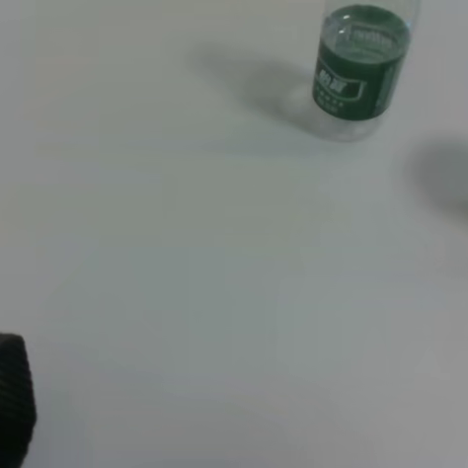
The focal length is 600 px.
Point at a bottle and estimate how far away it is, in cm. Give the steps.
Position in the image: (366, 29)
Edges: (318, 57), (400, 70)
Apparent size = sqrt((400 - 318)^2 + (70 - 57)^2) = 83 px
Real size ≈ 5.3 cm
Distance = focal length * real size / apparent size = 600 * 5.3 / 83 = 38.3 cm
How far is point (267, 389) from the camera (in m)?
0.320
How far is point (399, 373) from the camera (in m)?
0.328
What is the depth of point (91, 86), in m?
0.469
